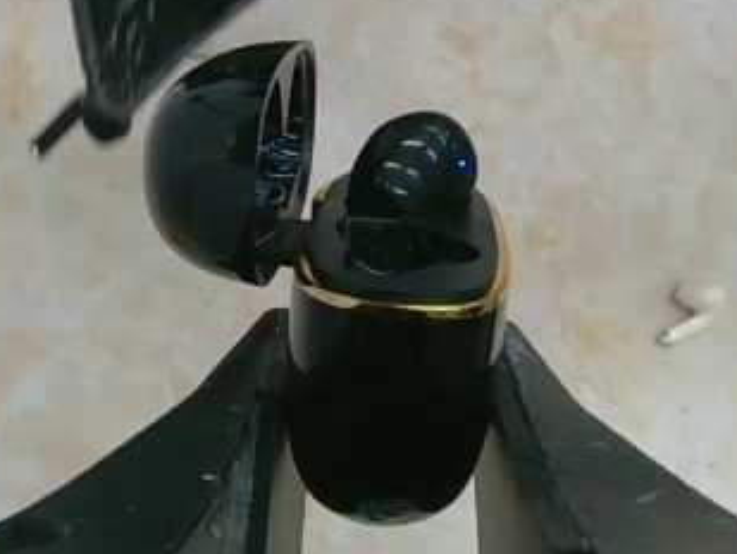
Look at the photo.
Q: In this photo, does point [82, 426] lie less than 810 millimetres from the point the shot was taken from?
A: Yes.
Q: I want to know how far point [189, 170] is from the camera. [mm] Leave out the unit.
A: 98
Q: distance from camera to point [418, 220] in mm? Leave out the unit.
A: 114
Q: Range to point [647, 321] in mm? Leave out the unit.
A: 404
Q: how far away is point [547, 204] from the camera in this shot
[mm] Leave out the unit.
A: 432
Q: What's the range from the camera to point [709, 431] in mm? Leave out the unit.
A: 382
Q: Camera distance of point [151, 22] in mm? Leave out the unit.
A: 268
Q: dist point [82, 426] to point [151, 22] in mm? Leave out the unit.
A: 168
